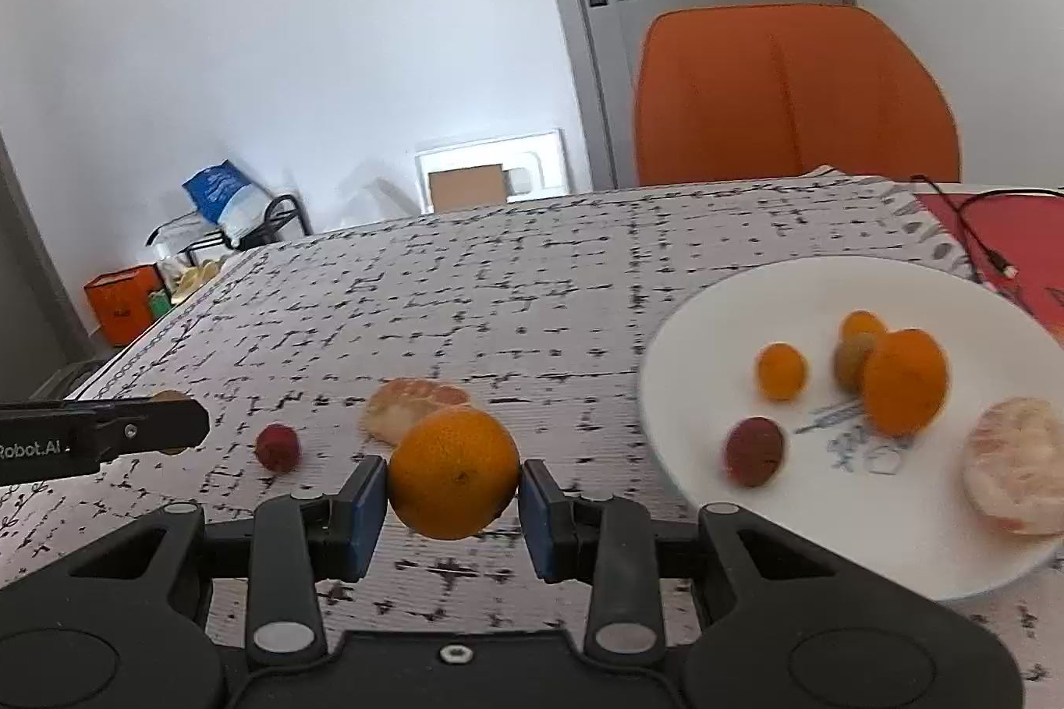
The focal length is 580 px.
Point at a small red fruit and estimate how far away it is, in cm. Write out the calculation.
Pixel: (277, 448)
Edges: (277, 423), (277, 473)
Size in the image = 473 − 423 = 50 px
Real size ≈ 2.5 cm
Depth = focal length × real size / size in the image = 580 × 2.5 / 50 = 29.0 cm
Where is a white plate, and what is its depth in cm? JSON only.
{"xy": [884, 504], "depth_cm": 17.0}
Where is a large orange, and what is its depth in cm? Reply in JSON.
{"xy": [455, 465], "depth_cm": 12.8}
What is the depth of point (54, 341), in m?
2.391
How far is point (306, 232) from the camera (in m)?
2.055
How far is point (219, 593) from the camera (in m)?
0.212
